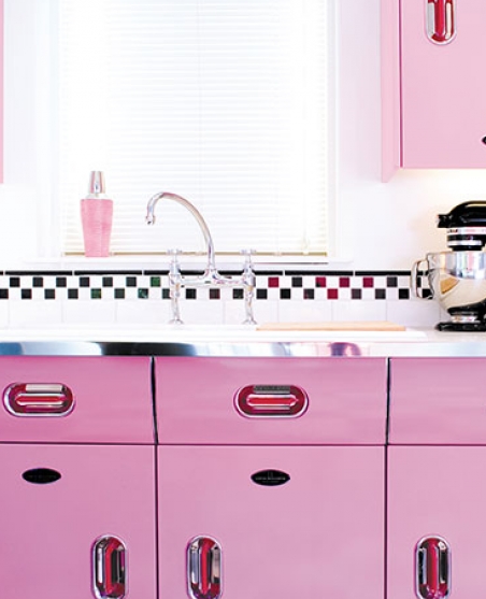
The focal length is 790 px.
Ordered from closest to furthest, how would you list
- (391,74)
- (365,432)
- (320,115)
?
(365,432)
(391,74)
(320,115)

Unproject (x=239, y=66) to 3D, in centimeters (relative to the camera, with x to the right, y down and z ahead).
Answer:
(-1, -75, 253)

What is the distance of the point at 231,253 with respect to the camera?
8.24 ft

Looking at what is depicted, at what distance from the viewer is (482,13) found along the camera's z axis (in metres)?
2.03

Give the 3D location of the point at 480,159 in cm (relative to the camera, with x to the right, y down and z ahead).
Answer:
(63, -37, 204)

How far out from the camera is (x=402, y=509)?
5.61 ft

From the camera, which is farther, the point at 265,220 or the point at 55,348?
the point at 265,220

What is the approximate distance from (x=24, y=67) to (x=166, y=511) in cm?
146

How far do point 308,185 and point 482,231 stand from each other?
0.64 m

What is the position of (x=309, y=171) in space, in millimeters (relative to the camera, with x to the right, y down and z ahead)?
(214, -412, 2520)

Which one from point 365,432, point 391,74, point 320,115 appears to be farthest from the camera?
point 320,115

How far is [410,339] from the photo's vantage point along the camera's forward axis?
170cm

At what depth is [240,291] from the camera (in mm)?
2399

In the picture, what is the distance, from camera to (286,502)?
68.0 inches

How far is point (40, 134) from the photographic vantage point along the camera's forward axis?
2.48 meters

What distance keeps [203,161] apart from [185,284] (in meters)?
0.46

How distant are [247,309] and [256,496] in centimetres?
72

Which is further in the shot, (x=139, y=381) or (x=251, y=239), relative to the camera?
(x=251, y=239)

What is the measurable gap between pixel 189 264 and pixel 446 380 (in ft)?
3.30

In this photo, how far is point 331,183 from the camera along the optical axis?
247cm

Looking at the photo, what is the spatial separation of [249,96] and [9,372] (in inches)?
48.4

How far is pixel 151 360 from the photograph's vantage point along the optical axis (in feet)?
5.69

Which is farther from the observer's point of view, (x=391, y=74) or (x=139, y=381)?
(x=391, y=74)
